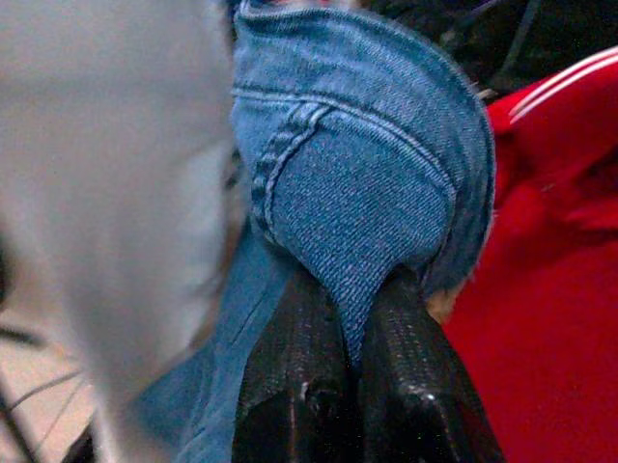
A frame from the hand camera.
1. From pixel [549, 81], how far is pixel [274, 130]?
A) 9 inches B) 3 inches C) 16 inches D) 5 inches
A)
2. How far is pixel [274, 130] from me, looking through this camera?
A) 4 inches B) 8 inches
A)
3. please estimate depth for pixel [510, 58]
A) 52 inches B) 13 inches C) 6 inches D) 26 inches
D)
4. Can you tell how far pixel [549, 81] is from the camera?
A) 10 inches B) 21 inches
A)
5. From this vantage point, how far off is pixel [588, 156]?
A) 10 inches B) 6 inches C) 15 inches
A)
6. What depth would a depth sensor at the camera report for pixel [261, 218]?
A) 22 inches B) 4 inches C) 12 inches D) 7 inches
B)
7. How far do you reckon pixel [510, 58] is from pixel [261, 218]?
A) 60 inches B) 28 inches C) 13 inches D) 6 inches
B)
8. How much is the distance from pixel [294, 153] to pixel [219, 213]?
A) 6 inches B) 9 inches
A)
